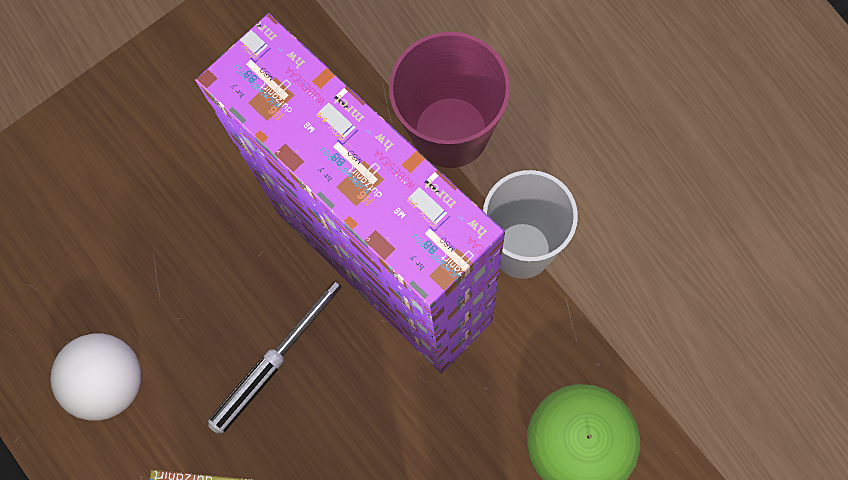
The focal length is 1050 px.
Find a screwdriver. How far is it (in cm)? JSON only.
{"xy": [265, 368], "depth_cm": 82.0}
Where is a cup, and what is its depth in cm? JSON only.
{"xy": [449, 96], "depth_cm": 88.2}
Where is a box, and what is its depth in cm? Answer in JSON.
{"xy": [359, 191], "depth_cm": 57.8}
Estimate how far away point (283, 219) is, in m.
0.867
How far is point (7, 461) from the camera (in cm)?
149.2
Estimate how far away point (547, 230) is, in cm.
83.7
